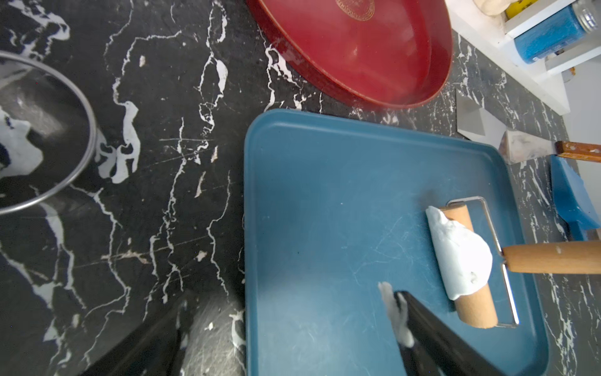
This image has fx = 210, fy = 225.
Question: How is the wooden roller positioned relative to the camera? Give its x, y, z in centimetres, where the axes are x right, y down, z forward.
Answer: 17.6, 10.7, 20.0

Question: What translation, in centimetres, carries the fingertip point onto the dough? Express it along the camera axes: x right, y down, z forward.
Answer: 16.0, 1.4, 10.9

